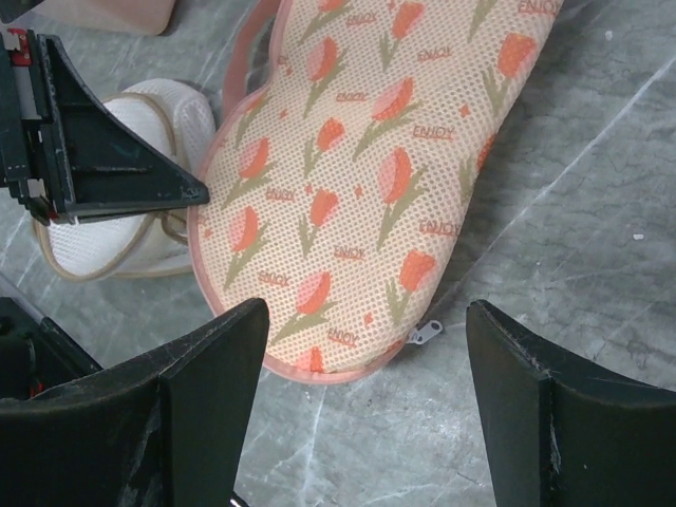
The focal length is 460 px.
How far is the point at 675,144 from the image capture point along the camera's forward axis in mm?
201

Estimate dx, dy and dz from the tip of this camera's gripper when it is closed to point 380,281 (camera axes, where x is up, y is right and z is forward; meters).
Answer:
(0.003, 0.013, 0.093)

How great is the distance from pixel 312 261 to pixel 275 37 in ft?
0.519

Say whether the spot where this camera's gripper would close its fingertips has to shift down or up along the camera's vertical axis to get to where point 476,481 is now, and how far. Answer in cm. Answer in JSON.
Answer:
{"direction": "down", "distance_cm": 10.2}

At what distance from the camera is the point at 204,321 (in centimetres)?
36.4

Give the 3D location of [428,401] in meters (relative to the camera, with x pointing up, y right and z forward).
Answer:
(-0.084, 0.051, 0.254)

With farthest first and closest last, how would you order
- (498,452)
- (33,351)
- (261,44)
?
1. (33,351)
2. (261,44)
3. (498,452)

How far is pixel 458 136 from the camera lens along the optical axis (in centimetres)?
23.2

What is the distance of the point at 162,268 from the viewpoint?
38.4 centimetres

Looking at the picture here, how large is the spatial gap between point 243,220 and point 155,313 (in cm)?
14.5

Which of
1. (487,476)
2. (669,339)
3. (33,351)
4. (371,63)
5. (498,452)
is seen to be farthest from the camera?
(33,351)

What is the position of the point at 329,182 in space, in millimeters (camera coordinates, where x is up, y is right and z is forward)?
(43, -5, 277)

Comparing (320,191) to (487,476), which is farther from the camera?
(320,191)

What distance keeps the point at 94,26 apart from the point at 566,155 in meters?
0.473

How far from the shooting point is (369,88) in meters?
0.270

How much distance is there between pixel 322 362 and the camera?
254mm

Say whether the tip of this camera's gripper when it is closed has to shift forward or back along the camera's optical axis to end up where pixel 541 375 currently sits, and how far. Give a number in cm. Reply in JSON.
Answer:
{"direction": "back", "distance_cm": 7.1}

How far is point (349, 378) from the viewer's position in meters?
0.247

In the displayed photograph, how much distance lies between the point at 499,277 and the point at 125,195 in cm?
22.8

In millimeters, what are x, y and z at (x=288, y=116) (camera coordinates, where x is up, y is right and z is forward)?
(91, -32, 309)

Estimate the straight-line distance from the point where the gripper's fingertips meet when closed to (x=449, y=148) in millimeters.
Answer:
122

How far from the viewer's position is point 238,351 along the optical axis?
12.2 centimetres

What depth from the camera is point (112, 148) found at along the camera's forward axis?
0.291 meters

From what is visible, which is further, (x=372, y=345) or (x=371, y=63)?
(x=371, y=63)

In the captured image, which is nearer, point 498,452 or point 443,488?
point 498,452

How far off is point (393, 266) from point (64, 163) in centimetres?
19.1

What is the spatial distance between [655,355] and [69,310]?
0.490m
